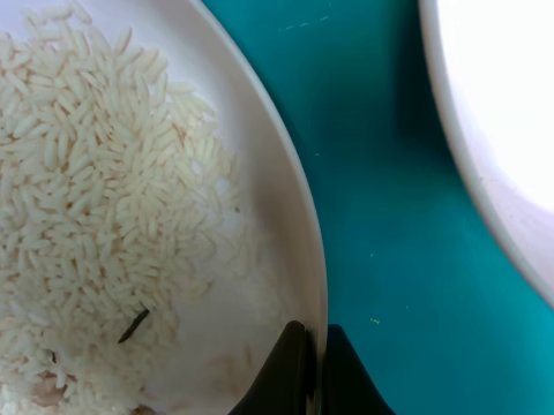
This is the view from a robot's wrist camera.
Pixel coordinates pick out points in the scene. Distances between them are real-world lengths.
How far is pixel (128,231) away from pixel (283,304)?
Approximately 1.7 in

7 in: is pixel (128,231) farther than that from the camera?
No

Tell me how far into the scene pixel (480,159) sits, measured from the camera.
Approximately 3.1 in

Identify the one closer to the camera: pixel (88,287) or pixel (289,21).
Pixel (289,21)

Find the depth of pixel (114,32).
Approximately 3.3 in

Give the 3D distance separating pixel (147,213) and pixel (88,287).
Approximately 1.0 in

